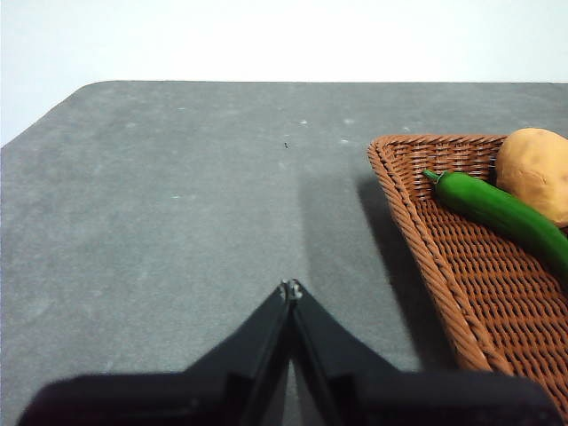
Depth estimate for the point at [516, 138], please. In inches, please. 13.7 in
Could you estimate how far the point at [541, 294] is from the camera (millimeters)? 276 mm
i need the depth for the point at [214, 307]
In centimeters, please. 27.9 cm
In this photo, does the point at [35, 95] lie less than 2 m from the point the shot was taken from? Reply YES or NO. YES
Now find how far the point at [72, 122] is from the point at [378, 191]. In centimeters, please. 42.3 cm
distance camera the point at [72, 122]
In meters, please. 0.551 m
